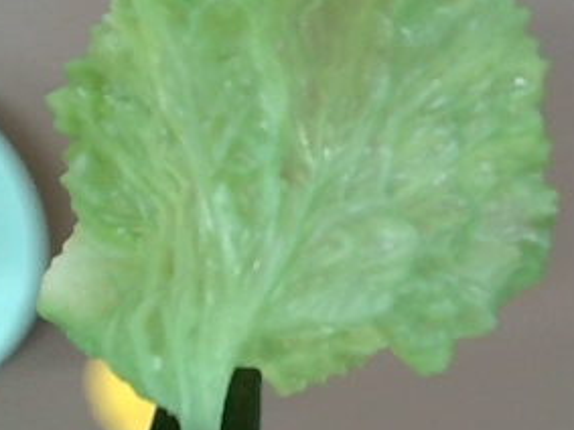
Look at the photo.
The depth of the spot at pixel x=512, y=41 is 138 mm.
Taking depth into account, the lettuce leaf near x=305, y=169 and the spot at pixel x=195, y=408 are 44 mm apart.
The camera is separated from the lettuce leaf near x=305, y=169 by 136 mm.
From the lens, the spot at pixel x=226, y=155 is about 134 mm away.
